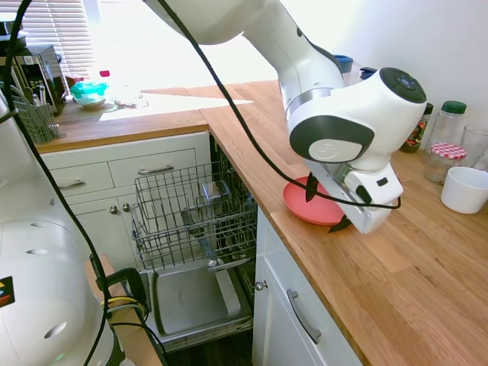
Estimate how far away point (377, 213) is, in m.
0.473
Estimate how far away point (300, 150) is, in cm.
41.2
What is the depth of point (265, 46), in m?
0.402
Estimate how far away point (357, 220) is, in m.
0.522
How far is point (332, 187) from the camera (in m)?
0.552
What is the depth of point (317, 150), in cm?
40.0
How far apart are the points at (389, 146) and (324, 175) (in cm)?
16.5
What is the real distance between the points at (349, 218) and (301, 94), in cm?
26.4
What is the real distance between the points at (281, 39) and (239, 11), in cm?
15.6
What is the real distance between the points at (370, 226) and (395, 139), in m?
0.163
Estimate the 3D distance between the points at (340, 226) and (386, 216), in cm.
10.6
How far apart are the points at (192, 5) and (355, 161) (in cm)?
31.5
